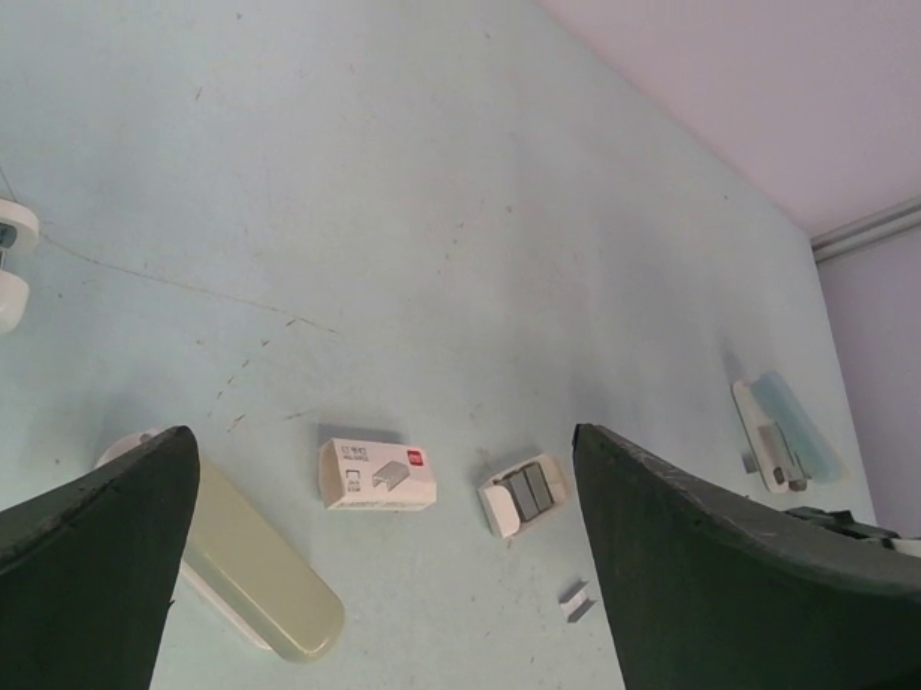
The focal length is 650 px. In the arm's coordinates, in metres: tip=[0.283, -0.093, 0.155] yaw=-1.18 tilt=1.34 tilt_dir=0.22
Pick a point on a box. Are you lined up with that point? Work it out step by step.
Box: at (372, 474)
Going straight down, the gripper lands at: (166, 523)
Gap right in the image ≈ 0.085 m
Gap up in the image ≈ 0.028 m
Image right, in the arm's axes = (cos(yaw), sin(yaw)) = (cos(-1.18), sin(-1.18)) = (0.381, -0.925)
Image up, in the arm's axes = (-sin(yaw), cos(yaw)) = (0.925, 0.381)
Move = gap right * image right + gap up * image up = 0.085 * (0.381, -0.925) + 0.028 * (0.925, 0.381) = (0.058, -0.068) m
New position = tip + move = (0.283, -0.093) + (0.058, -0.068) = (0.341, -0.161) m
Length of the move = sqrt(0.058^2 + (-0.068)^2) = 0.089 m
Lined up (within 0.02 m)? 0.089 >= 0.02, so no
